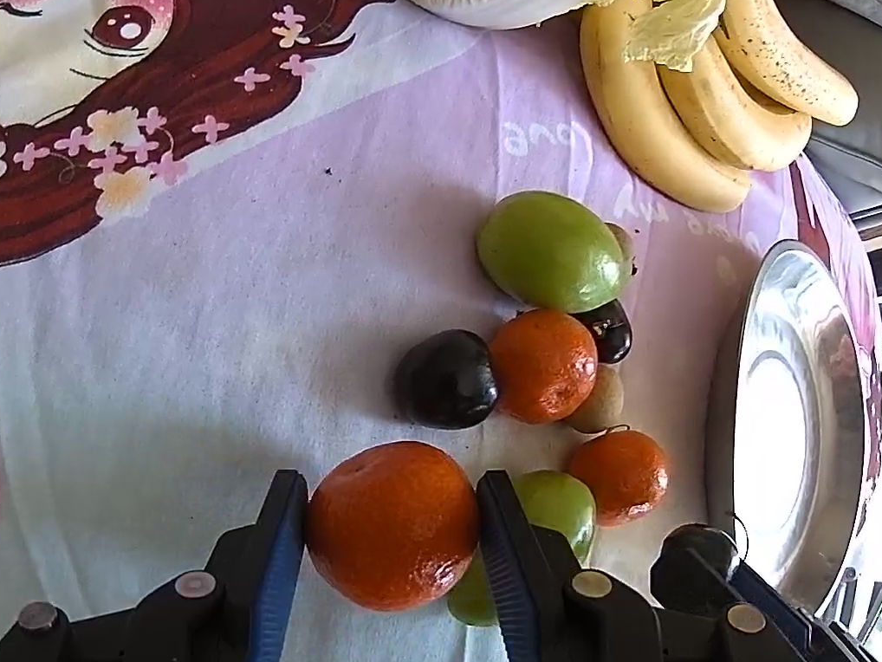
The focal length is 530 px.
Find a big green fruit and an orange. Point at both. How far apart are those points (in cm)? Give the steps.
Big green fruit: pixel (545, 249), depth ≈ 15.8 cm
Orange: pixel (391, 526), depth ≈ 10.4 cm
Gap across the image ≈ 8.3 cm
Depth gap = 15.8 - 10.4 = 5.4 cm
Distance = √(gap across the image² + depth gap²) = √(8.3² + 5.4²) = 9.9 cm
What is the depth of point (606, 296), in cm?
17.1
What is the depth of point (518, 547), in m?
0.091
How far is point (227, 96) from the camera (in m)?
0.150
